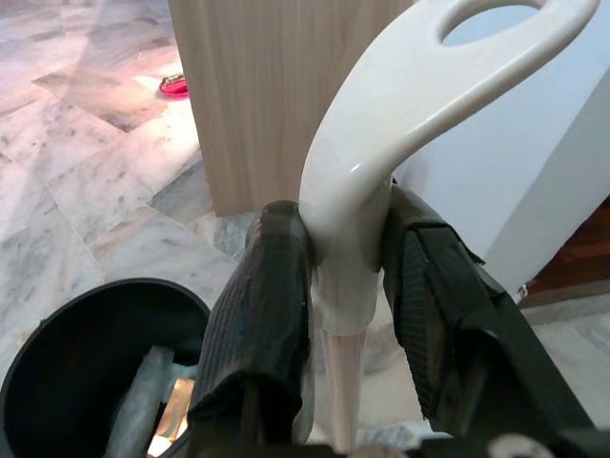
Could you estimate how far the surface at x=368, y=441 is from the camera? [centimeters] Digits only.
68.2
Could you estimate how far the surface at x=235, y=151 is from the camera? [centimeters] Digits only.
88.2
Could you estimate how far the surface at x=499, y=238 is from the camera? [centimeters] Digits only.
55.9
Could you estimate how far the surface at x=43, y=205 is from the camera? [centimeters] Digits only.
106.1
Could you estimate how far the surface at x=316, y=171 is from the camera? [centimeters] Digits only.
7.9
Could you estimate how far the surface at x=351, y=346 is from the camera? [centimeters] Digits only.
12.8
